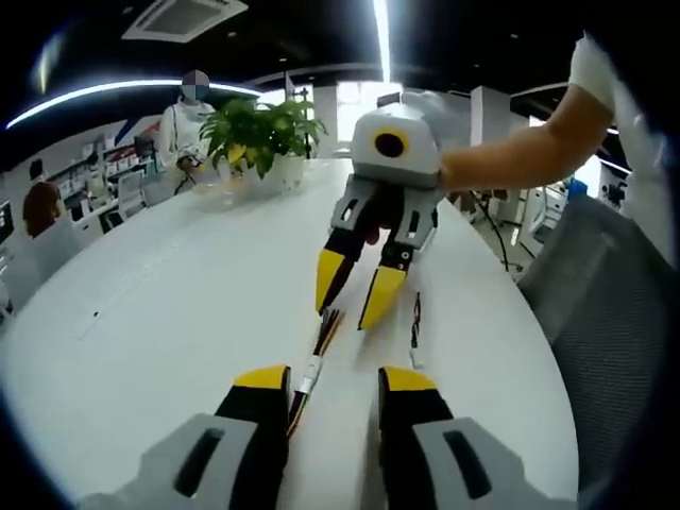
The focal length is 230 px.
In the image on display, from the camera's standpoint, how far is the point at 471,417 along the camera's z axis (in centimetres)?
11.3

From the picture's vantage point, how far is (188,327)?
0.627 feet

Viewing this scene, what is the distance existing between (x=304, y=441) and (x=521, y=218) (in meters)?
4.14

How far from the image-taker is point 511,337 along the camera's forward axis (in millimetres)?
170

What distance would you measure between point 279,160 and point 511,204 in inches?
140.47

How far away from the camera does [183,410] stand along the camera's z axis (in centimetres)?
11.5

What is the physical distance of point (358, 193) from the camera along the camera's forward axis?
19.3 centimetres

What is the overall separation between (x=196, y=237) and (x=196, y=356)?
316 millimetres

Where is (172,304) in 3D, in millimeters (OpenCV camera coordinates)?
(-202, 48, 220)

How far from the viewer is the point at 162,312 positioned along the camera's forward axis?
20.6 cm

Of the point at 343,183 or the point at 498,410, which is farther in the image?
the point at 343,183

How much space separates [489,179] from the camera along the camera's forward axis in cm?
22.5

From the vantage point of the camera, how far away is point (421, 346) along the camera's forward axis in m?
0.18

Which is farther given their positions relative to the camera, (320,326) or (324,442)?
(320,326)

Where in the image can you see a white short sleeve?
[602,77]

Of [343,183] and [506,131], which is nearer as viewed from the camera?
[343,183]

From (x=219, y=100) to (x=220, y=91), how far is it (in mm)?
259

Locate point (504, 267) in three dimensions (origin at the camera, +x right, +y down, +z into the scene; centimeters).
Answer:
(26.7, 0.3, 28.4)
